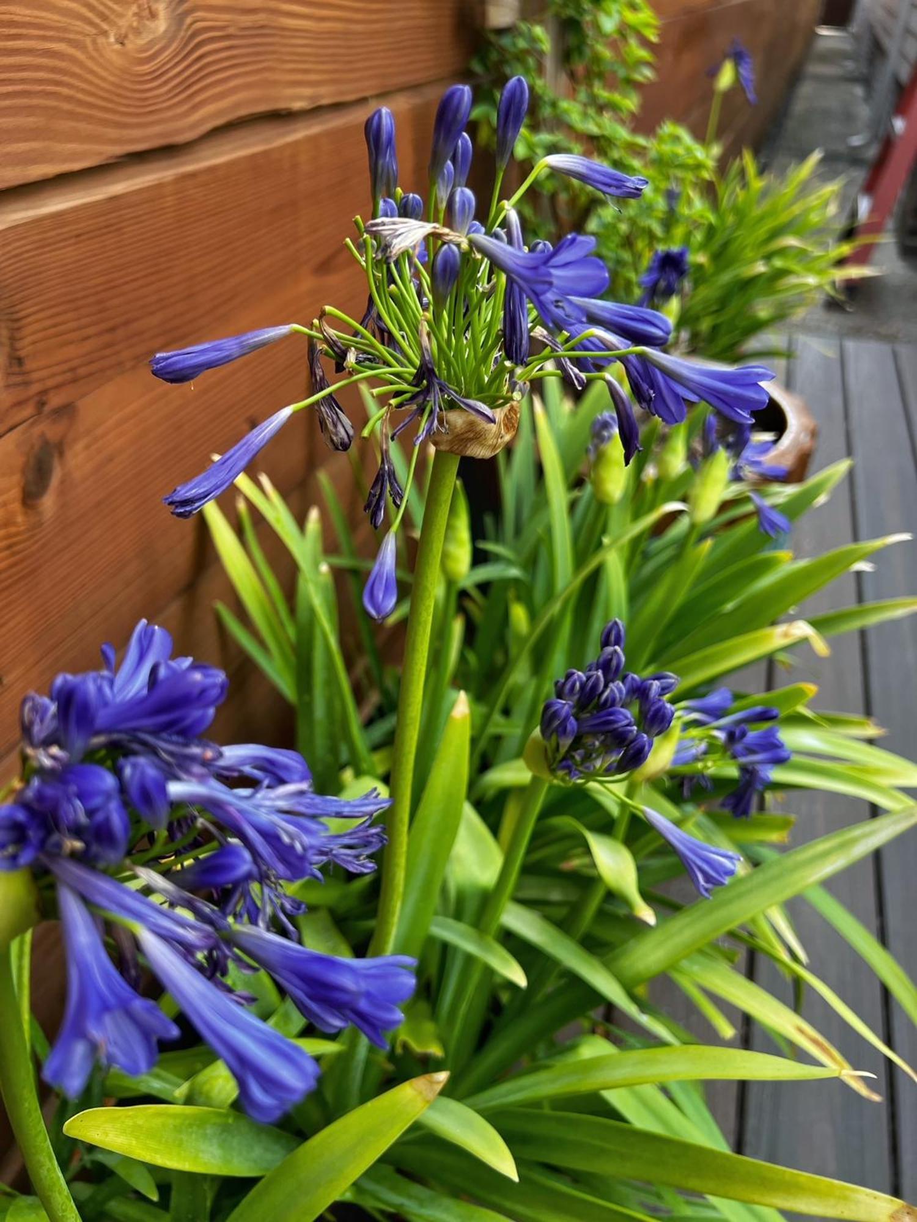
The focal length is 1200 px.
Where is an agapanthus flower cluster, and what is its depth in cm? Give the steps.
Location: (469, 321)
Endpoints: (166, 380), (675, 253)
Span in the image = √((675 - 166)² + (380 - 253)²) = 525 px
True span ≈ 16.0 cm
Depth = focal length · true span / span in the image = 1200 · 16.0 / 525 = 36.6 cm
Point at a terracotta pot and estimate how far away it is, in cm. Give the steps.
Location: (788, 431)
Endpoints: (776, 382), (799, 481)
Span in the image = √((799 - 776)² + (481 - 382)²) = 102 px
True span ≈ 8.4 cm
Depth = focal length · true span / span in the image = 1200 · 8.4 / 102 = 98.8 cm
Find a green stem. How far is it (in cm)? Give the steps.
Location: (413, 695)
Endpoints: (380, 952), (439, 450)
Span in the image = √((439 - 380)² + (952 - 450)²) = 505 px
True span ≈ 17.1 cm
Depth = focal length · true span / span in the image = 1200 · 17.1 / 505 = 40.6 cm
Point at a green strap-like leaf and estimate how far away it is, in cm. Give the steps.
Location: (643, 1073)
Endpoints: (467, 1102), (837, 1069)
Span in the image = √((837 - 467)² + (1102 - 1069)²) = 371 px
True span ≈ 14.8 cm
Depth = focal length · true span / span in the image = 1200 · 14.8 / 371 = 47.9 cm
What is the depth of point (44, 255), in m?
0.481
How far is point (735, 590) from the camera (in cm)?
75.6
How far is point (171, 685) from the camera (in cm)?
29.4
